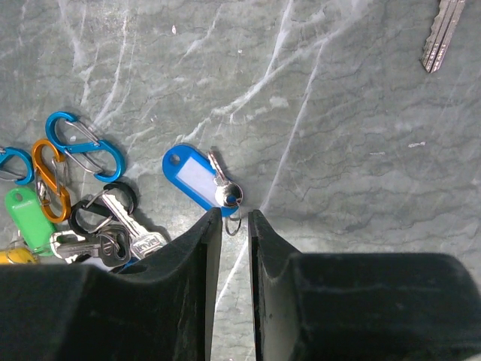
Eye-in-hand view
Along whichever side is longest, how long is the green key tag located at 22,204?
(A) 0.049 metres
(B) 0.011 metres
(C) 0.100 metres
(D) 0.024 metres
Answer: A
